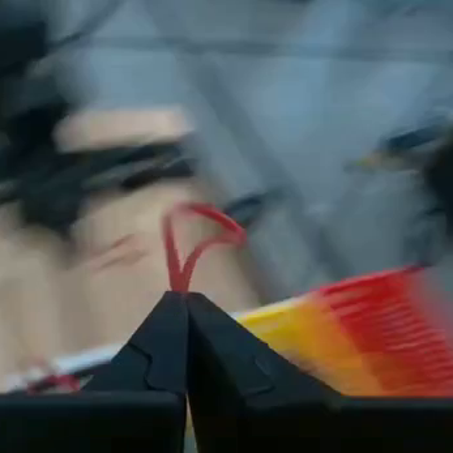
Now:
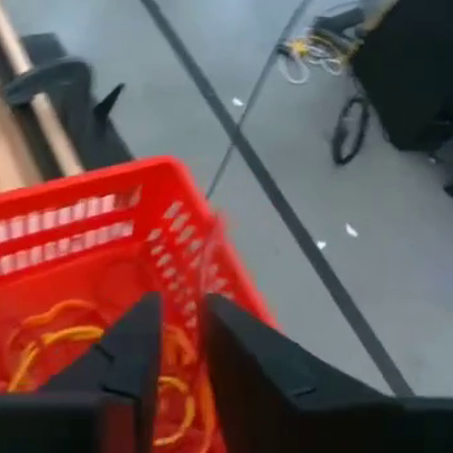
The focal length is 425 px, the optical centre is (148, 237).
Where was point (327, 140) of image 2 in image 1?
[408, 245]
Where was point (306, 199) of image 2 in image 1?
hidden
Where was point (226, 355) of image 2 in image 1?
on the gripper
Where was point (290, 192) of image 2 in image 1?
hidden
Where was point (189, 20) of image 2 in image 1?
[274, 135]
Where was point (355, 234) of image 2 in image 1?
hidden
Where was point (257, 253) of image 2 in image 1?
hidden
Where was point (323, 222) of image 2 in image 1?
hidden
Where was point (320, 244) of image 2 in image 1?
hidden
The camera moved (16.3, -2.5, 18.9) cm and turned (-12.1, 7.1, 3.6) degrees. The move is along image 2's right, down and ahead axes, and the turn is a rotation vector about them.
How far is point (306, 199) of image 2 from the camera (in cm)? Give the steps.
In image 1: hidden, so can't triangulate
Estimated depth ≈ 165.7 cm
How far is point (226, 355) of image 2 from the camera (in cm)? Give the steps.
In image 1: it moves with the camera, so can't triangulate
Estimated depth ≈ 8.3 cm
